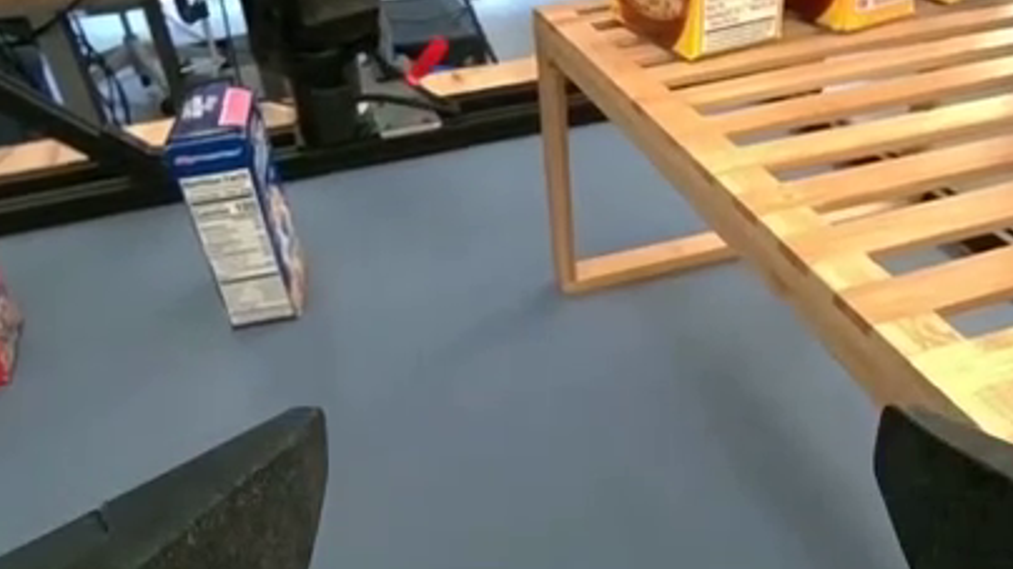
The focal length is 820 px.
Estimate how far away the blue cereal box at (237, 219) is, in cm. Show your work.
True size ≈ 13.8 cm
Endpoints: (198, 89), (268, 320)
Size in the image = sqrt((268 - 198)^2 + (320 - 89)^2) = 241 px
Depth = focal length * true size / size in the image = 820 * 13.8 / 241 = 47.0 cm
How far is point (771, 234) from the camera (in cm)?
22.7
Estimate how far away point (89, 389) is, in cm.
45.8
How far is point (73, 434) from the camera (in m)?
0.428
